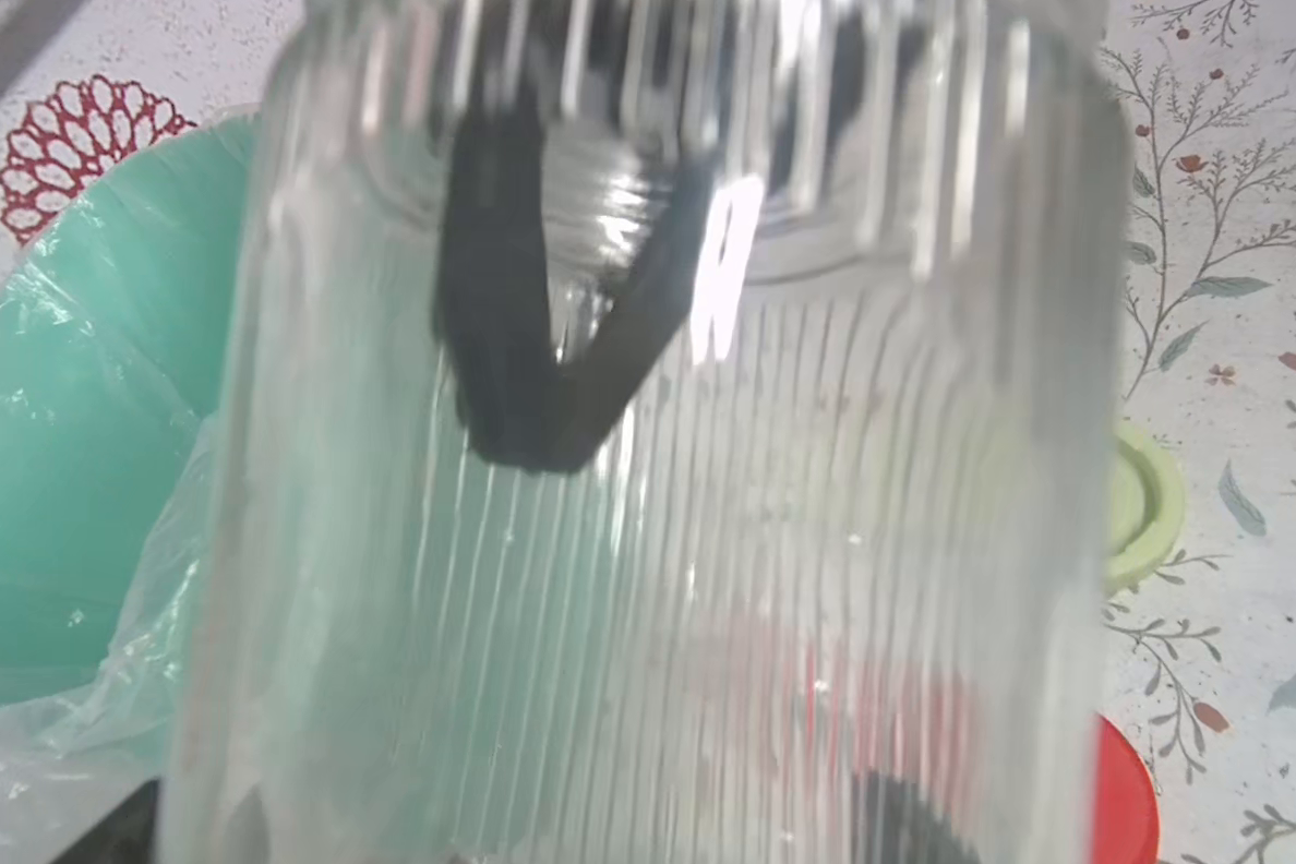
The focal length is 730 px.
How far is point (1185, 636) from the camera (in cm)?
29.0
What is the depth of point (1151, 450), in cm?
31.5
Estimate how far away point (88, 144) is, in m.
0.521
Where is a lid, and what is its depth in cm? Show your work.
Location: (1146, 492)
Edge pixels: (1144, 575), (1147, 436)
Apparent size = √((1147 - 1144)² + (575 - 436)²) = 139 px
Physical size ≈ 5.7 cm
Distance from the camera = focal length · physical size / apparent size = 730 · 5.7 / 139 = 29.9 cm
